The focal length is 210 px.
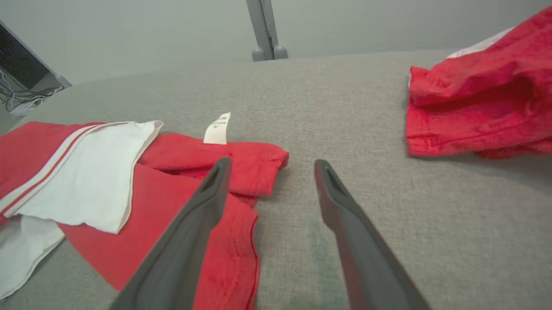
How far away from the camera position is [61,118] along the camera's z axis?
371 millimetres

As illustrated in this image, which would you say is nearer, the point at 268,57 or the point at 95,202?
the point at 95,202

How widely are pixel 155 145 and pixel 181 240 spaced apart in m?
0.184

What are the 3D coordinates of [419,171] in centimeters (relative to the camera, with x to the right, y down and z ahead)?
(12.1, 1.5, 17.4)

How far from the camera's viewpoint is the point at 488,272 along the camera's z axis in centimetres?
12.7

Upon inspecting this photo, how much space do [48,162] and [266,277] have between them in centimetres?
25.4

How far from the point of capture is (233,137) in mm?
239

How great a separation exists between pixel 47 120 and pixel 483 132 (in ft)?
2.063

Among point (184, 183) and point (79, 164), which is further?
point (79, 164)

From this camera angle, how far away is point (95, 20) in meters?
0.667

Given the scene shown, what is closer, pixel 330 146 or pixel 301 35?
pixel 330 146

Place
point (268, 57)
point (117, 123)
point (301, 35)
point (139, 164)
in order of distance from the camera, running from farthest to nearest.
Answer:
point (268, 57), point (301, 35), point (117, 123), point (139, 164)

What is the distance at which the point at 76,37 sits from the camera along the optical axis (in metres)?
0.737

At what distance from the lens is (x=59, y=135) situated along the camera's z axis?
0.227 metres

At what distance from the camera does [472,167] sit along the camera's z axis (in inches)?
6.60

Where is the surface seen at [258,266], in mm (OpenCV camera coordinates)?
(-12, 82, 151)

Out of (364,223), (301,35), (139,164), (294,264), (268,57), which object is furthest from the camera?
(268,57)

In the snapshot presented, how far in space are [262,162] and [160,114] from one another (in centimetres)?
21.3

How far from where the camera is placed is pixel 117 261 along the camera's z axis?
163mm

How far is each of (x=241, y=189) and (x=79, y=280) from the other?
17.2 centimetres

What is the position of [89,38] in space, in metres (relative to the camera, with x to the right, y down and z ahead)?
(-0.672, -0.418, 0.731)

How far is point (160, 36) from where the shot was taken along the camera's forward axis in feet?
2.215

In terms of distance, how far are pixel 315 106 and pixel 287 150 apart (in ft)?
0.233
